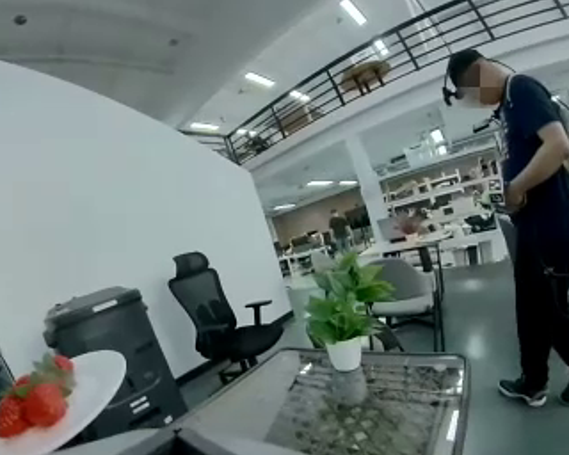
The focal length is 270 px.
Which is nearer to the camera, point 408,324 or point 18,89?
point 18,89

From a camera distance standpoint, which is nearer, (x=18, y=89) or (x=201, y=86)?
(x=18, y=89)

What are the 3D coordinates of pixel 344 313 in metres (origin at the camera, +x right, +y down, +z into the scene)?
(0.167, 0.221, 0.723)

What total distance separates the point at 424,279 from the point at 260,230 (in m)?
2.31

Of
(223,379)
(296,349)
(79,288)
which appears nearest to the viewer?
(296,349)

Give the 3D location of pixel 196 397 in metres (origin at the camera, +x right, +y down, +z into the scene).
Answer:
(-0.629, 1.339, 1.767)

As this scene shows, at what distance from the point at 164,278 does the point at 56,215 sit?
3.391 ft

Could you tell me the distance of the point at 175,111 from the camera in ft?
18.31

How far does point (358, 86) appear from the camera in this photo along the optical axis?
4.96m

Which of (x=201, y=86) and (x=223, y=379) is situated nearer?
(x=223, y=379)

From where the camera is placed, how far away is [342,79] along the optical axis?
502.9cm

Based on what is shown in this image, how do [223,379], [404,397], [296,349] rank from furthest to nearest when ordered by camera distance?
1. [223,379]
2. [296,349]
3. [404,397]

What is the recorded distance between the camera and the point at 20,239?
1.22 m

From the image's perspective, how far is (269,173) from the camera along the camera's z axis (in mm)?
5720

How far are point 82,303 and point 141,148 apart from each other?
182.1cm

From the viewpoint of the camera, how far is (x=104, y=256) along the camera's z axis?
1709mm

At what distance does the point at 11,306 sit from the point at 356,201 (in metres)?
6.43

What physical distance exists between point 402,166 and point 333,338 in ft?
16.30

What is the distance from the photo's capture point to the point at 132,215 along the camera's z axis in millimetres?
2060

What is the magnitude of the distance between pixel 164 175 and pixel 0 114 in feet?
5.10

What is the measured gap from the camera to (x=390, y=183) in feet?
17.12

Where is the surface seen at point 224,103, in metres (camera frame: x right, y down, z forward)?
(-1.166, -2.797, 5.999)

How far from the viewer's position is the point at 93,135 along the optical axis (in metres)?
1.99
